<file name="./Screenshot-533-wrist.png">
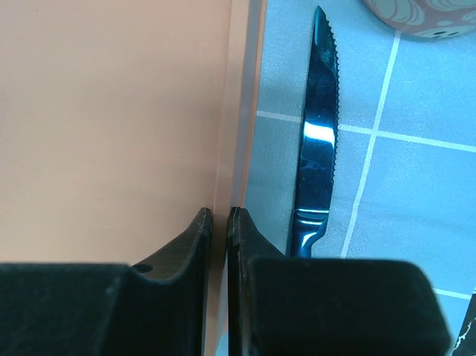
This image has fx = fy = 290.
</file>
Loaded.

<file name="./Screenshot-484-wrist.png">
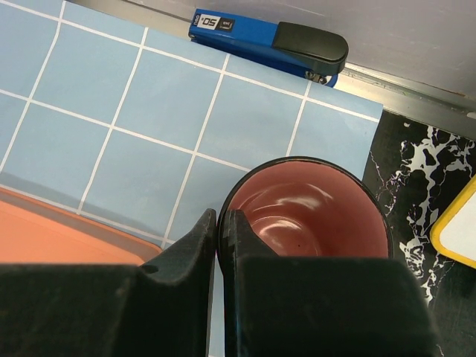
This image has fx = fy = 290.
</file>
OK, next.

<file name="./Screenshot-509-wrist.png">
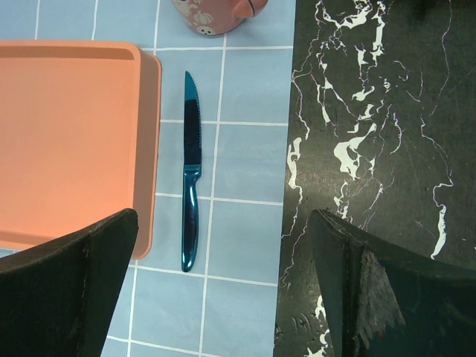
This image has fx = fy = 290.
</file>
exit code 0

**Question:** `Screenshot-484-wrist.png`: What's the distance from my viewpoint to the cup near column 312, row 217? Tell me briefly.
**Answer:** 179 mm.

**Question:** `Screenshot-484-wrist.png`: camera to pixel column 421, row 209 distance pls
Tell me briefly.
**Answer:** Roughly 269 mm.

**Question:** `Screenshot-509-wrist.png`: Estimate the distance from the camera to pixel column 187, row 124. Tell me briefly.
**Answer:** 318 mm or so.

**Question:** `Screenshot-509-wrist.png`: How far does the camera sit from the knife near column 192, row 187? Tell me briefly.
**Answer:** Roughly 314 mm.

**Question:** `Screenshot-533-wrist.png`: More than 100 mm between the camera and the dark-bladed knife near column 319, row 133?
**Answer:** Yes

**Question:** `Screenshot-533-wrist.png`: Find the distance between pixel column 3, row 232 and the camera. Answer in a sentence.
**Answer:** I'd estimate 164 mm.

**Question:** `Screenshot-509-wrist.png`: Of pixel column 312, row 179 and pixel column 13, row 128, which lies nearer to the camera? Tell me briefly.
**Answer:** Pixel column 312, row 179, it seems.

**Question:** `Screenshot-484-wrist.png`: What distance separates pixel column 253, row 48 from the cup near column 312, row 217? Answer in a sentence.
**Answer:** The distance is about 169 mm.

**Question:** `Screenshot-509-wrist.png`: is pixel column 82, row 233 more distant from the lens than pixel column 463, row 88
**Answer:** No

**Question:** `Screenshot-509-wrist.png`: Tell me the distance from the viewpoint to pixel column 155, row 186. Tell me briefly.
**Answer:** 324 mm or so.

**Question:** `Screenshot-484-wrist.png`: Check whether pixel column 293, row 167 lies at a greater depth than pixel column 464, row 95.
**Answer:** No

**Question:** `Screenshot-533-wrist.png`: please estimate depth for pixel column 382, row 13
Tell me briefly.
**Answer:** About 133 mm from the camera.

